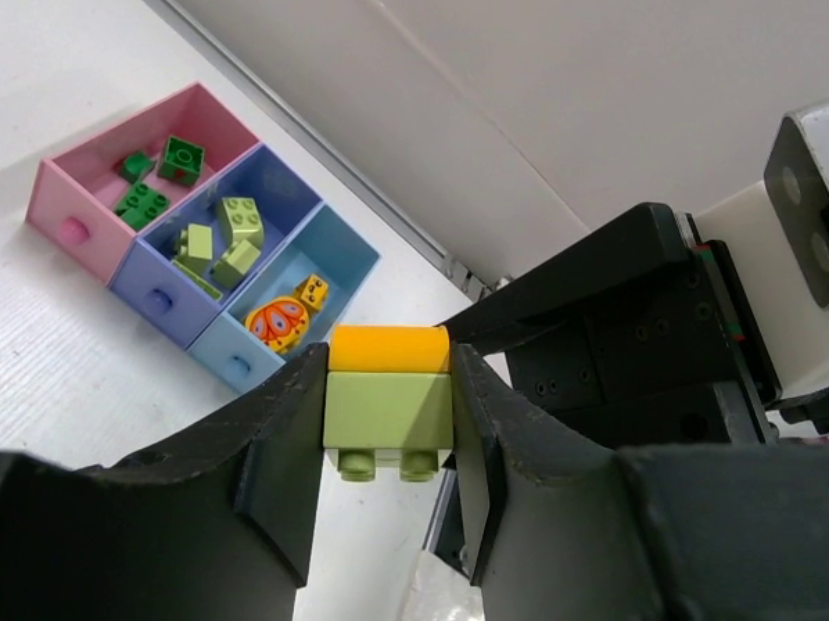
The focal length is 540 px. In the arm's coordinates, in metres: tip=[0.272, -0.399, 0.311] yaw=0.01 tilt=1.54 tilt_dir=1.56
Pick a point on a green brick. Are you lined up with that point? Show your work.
Green brick: pixel (193, 247)
Where the gripper would land if lowered straight down: (387, 355)
Offset right in the picture ≈ -0.016 m
Offset up in the picture ≈ 0.215 m
Picture right, in the arm's axes = (cos(yaw), sin(yaw)) = (cos(0.01), sin(0.01)) = (1.000, 0.010)
Picture up, in the arm's axes = (-sin(yaw), cos(yaw)) = (-0.010, 1.000)
Move = offset right × picture right + offset up × picture up = -0.016 × (1.000, 0.010) + 0.215 × (-0.010, 1.000) = (-0.018, 0.215) m
Target = tip + move = (0.272, -0.399) + (-0.018, 0.215) = (0.254, -0.184) m
Distance to move = √((-0.018)² + 0.215²) = 0.216 m
Lined up (within 0.02 m)? 0.216 ≥ 0.02, so no
